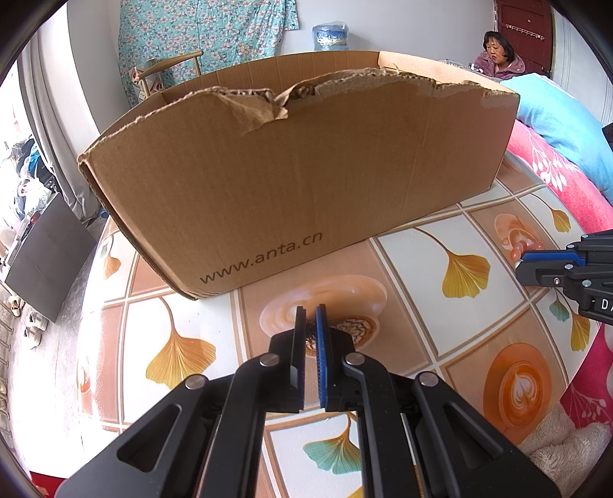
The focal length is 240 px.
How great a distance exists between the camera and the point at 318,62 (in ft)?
0.71

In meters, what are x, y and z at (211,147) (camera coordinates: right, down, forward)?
(-0.035, -0.041, 0.075)

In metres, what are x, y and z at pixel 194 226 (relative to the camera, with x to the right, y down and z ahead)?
(-0.051, -0.015, 0.098)

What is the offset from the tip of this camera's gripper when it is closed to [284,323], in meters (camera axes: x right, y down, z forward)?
(-0.012, 0.003, 0.000)

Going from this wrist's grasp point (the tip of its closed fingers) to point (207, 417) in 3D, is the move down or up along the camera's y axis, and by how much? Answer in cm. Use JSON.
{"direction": "down", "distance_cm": 1.9}

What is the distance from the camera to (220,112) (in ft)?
0.21

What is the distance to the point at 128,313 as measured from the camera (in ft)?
0.46

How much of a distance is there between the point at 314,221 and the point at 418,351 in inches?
3.63

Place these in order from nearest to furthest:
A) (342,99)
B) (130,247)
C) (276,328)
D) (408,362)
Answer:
(342,99), (408,362), (276,328), (130,247)

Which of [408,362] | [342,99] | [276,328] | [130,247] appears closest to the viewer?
[342,99]

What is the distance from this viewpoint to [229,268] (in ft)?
0.42

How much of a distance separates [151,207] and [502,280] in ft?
0.71

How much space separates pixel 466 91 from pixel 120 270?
0.29 meters

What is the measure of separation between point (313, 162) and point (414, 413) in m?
0.11

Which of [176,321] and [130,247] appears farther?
[130,247]

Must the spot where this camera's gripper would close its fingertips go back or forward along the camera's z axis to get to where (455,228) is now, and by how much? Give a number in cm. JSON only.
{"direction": "forward", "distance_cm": 3.1}

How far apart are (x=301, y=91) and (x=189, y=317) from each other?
14.1cm

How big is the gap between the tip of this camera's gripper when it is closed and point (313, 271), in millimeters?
34

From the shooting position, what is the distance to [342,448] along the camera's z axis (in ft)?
0.28

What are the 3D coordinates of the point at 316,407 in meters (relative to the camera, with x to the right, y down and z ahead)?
(0.005, 0.074, 0.100)

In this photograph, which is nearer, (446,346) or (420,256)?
(446,346)

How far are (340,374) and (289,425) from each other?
1.93 inches

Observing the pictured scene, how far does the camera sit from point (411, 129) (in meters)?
0.10

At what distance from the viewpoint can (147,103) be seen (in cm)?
13.8

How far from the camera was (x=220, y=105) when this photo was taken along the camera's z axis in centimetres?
6.4

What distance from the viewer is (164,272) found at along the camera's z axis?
0.373 feet

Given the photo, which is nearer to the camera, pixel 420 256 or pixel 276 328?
pixel 276 328
